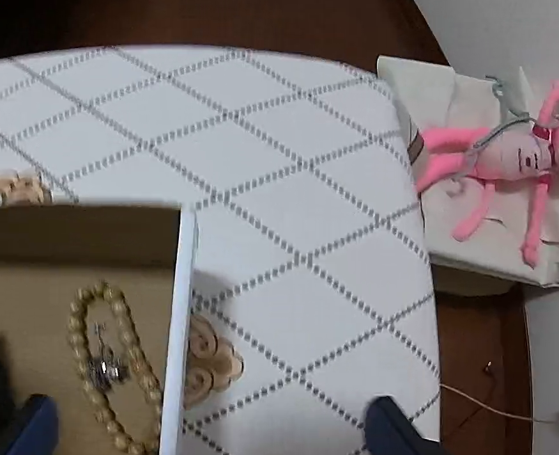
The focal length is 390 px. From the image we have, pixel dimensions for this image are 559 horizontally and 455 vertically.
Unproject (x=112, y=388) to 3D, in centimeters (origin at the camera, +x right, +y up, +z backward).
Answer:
(-8.7, -8.3, -18.0)

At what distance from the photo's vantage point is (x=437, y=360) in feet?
0.75

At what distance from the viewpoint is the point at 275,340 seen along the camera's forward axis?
0.21m

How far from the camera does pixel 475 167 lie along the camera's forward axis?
63.5cm

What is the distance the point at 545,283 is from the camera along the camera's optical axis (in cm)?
59.4

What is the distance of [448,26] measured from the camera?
94.7 centimetres

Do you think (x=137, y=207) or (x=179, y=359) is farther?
(x=137, y=207)

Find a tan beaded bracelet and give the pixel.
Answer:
[117, 366]

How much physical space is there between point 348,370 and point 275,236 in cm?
9.0

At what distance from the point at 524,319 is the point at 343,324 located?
26.24 inches

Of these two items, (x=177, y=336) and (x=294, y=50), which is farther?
(x=294, y=50)

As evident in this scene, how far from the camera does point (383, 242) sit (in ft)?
0.83

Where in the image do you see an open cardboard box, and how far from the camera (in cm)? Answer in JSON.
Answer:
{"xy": [177, 340], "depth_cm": 13.4}

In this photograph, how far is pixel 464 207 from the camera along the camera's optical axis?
0.62 m

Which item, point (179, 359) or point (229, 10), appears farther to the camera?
point (229, 10)

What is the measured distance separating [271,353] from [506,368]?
73.0 centimetres

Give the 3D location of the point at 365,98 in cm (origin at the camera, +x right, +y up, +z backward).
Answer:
(7.3, 10.6, -30.7)

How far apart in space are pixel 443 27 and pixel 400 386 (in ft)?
3.60

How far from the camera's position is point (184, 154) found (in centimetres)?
25.2

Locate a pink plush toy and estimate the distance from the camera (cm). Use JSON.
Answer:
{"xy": [526, 161], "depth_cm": 57.8}
